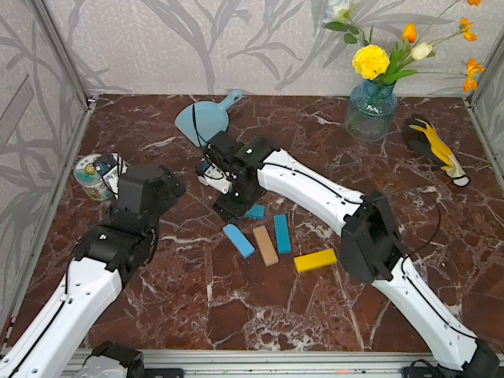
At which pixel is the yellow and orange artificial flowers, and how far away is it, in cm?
(381, 54), 89.2 cm
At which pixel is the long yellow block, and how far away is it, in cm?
(304, 262), 91.1 cm
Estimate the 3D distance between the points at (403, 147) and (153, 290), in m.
0.73
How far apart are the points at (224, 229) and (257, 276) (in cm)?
13.3
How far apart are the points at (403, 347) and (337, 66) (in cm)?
73.1
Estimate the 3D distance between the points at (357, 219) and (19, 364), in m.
0.45
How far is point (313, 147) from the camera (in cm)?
111.9
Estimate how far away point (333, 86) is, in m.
1.25
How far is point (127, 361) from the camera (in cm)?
64.9
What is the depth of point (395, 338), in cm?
81.0
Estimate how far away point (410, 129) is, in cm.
113.4
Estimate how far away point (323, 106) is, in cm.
121.7
